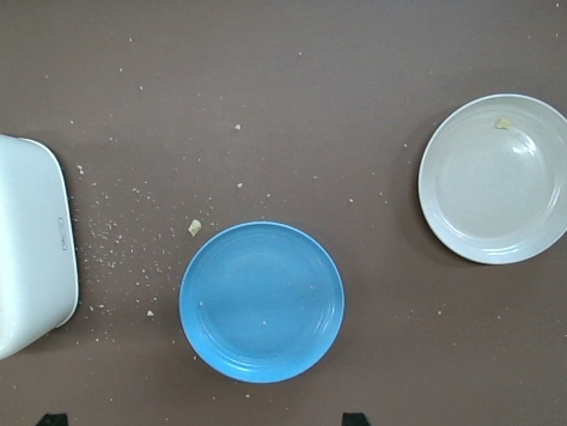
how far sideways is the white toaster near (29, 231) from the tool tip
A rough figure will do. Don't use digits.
Left: nineteen centimetres
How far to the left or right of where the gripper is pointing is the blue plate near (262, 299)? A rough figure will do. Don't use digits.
Right: four centimetres
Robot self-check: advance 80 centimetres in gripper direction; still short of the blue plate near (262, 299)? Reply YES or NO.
NO
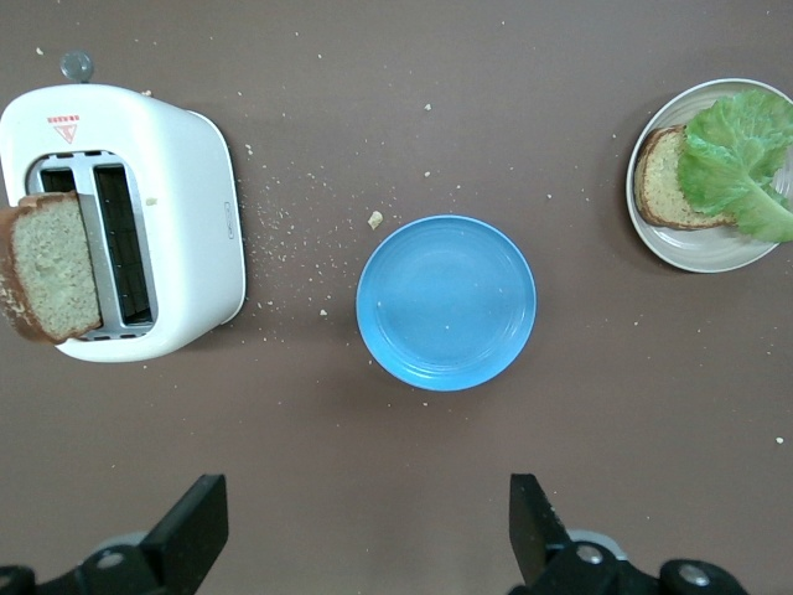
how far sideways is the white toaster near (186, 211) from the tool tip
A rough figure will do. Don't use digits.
Left: seventeen centimetres
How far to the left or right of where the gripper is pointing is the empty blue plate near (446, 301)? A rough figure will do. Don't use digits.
Right: six centimetres
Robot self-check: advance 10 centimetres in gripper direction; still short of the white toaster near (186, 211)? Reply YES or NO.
YES
